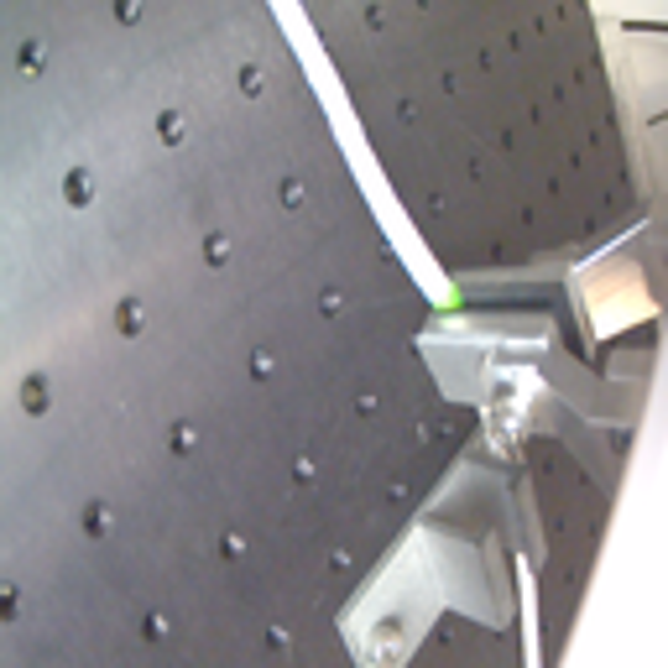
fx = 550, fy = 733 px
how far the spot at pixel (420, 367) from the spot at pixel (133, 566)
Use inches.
3.8
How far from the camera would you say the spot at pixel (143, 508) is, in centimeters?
11.8
